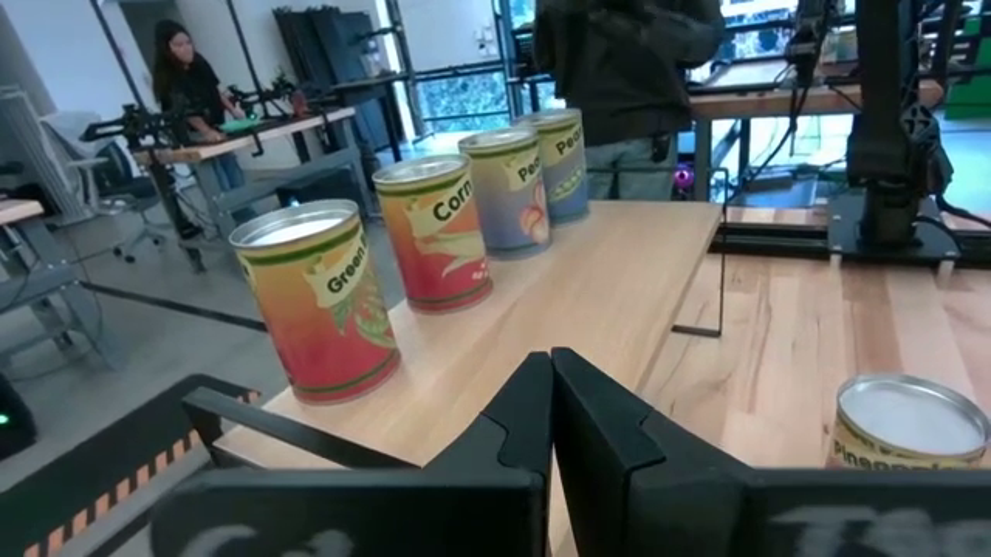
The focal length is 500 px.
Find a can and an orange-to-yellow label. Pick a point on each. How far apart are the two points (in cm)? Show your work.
Can: at (301, 246), depth ≈ 24.4 cm
Orange-to-yellow label: at (858, 451), depth ≈ 27.9 cm
Gap in the image plane ≈ 31.9 cm
Depth gap = 27.9 − 24.4 = 3.5 cm
Straight-line distance = √(gap in the image plane² + depth gap²) = √(31.9² + 3.5²) = 32.1 cm
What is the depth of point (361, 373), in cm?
28.1
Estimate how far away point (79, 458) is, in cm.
185.1
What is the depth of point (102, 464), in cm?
179.4
